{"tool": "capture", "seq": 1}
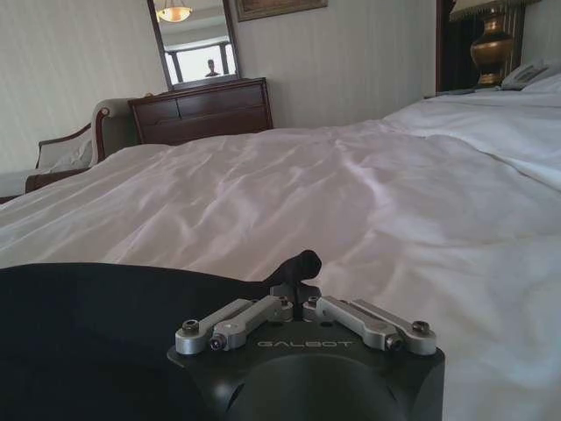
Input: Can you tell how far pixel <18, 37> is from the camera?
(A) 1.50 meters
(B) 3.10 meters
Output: B
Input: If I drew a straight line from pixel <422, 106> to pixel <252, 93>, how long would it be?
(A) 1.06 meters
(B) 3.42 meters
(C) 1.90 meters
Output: C
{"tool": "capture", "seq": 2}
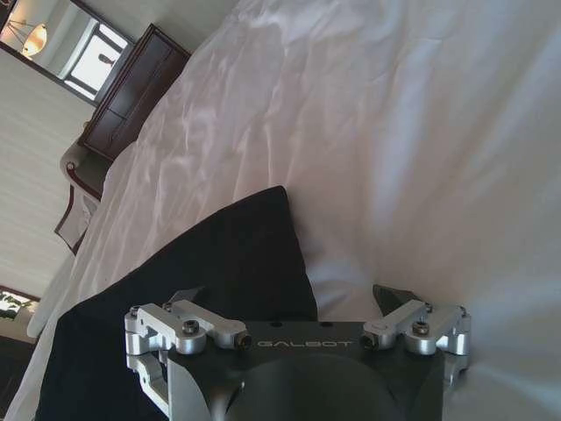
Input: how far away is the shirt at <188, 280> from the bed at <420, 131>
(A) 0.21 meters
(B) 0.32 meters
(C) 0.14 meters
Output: A
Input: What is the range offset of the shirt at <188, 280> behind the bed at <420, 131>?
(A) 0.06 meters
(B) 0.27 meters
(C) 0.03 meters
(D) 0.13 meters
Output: A
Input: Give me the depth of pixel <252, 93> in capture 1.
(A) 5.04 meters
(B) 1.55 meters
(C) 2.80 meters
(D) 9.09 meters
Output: C
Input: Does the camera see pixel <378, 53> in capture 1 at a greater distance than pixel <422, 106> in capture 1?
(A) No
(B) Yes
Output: B
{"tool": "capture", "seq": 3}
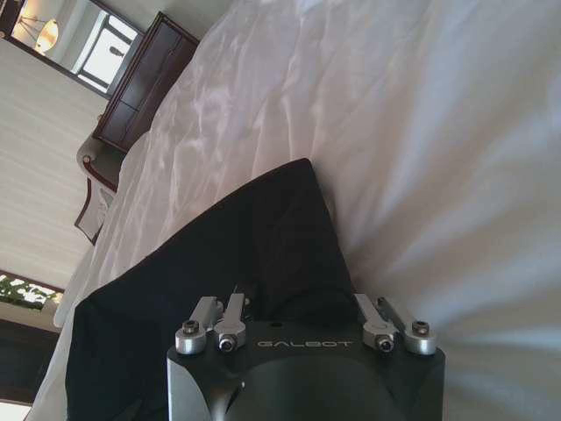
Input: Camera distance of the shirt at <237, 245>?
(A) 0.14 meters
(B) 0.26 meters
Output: B
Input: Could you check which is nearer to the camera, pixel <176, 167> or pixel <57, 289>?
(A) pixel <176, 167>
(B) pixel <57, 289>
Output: A
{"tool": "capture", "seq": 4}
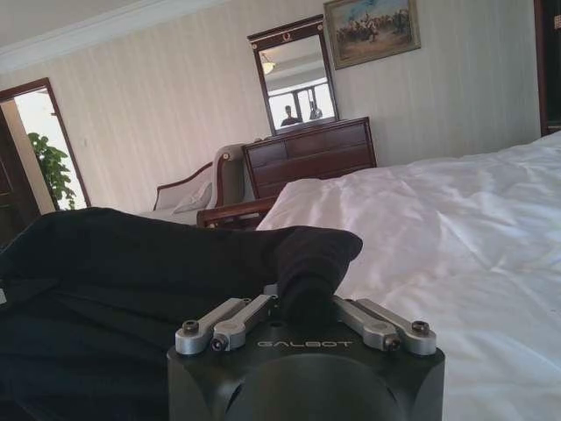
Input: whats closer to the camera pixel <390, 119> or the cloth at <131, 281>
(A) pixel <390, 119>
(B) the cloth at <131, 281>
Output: B
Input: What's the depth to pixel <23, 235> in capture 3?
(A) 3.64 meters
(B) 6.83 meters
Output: A
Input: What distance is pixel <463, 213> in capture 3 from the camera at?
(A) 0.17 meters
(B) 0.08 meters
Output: A
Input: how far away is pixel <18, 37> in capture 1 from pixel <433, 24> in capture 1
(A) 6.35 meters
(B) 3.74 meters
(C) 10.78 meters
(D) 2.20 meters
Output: B
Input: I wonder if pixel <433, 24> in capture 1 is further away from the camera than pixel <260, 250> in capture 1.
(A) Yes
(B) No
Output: A
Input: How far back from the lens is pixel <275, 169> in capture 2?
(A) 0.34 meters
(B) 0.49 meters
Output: A
